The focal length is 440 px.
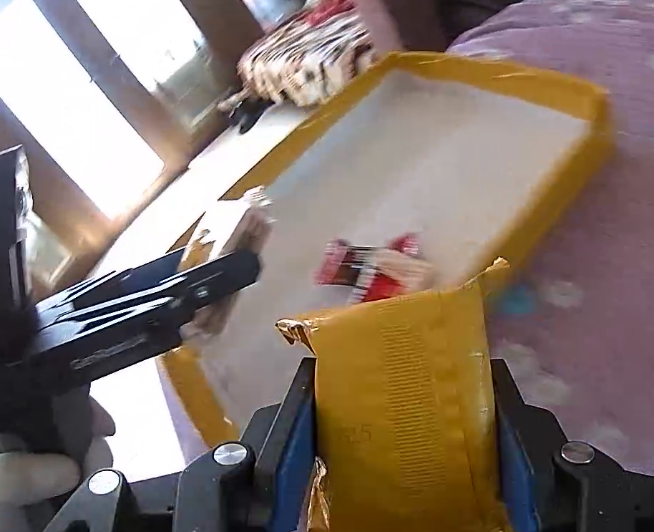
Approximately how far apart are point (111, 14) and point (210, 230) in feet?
9.88

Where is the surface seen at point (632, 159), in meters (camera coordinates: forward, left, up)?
(0.233, -0.198, 0.071)

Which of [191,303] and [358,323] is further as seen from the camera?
[191,303]

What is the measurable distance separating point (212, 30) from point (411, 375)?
3274 millimetres

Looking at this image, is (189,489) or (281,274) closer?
(189,489)

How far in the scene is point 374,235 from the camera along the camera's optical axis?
0.30m

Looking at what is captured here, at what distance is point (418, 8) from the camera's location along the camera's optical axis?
1.25m

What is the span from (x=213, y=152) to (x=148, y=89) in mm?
668

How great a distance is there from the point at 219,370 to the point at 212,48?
10.184 ft

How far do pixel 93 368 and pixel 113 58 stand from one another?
2.98 meters

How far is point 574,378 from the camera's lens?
0.18 m

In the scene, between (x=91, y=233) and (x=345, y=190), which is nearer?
(x=345, y=190)

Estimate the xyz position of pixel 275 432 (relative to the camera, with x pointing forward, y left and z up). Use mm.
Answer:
(88, 12, -35)

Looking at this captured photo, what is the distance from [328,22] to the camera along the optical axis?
6.918 feet

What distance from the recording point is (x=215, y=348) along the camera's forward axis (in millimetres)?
314

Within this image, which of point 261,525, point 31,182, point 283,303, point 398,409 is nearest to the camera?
point 261,525

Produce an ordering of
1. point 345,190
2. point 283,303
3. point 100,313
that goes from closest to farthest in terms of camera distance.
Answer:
point 100,313 < point 283,303 < point 345,190

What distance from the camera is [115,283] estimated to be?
0.25m

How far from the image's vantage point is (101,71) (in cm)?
243.4

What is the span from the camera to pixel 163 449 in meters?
1.42

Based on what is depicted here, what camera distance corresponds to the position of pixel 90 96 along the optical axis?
2.46 meters

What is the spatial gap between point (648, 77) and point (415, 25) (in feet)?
3.98

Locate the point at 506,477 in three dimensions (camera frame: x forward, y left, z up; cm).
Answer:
(8.0, -3.6, -4.5)
